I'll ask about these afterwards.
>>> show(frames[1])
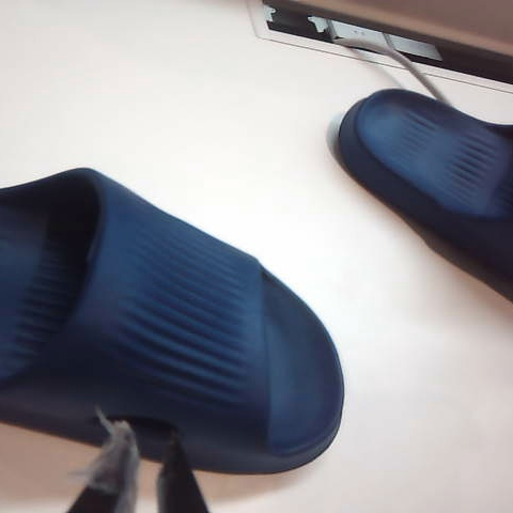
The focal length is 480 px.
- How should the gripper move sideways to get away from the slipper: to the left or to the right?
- right
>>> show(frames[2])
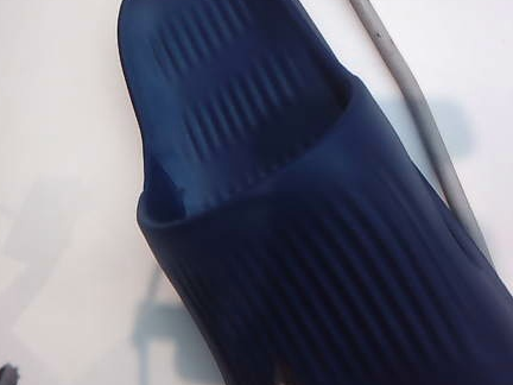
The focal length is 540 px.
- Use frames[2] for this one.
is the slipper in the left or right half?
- right
